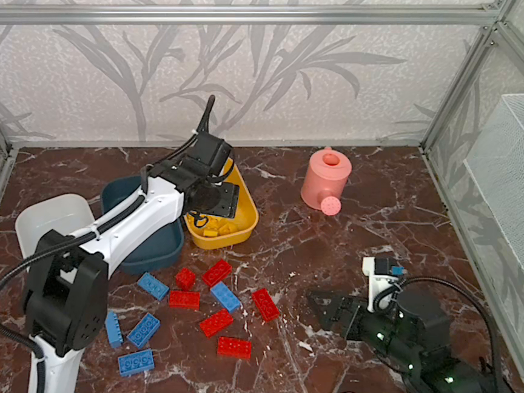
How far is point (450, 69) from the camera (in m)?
1.092
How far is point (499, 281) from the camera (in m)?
1.002
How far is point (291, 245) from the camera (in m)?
1.034
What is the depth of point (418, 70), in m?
1.100
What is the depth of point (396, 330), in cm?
65.8
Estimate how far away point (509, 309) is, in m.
0.969
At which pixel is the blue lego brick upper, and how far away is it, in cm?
(155, 286), 95.9 cm
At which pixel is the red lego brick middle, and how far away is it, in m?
(222, 319), 0.896 m
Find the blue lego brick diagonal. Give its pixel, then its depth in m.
(144, 330), 0.883 m
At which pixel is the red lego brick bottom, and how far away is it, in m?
(236, 348), 0.859 m
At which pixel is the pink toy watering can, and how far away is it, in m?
(328, 168), 1.022 m
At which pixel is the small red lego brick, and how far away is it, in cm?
(185, 279), 93.5 cm
